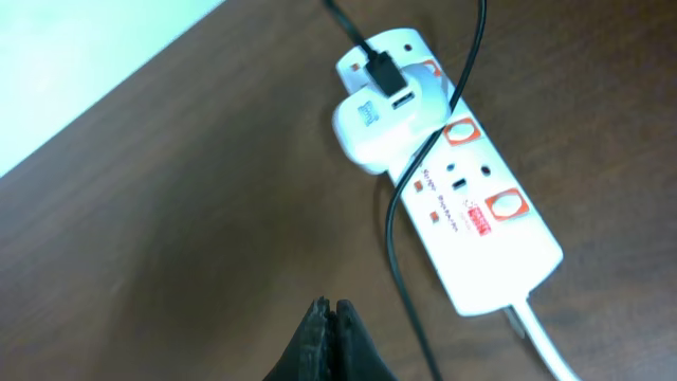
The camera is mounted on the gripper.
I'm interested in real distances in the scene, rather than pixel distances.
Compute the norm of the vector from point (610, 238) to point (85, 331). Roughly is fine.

approx. 453 mm

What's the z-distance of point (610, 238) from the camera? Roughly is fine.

approx. 198 mm

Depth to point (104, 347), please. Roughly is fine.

approx. 328 mm

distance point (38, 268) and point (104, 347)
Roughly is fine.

approx. 163 mm

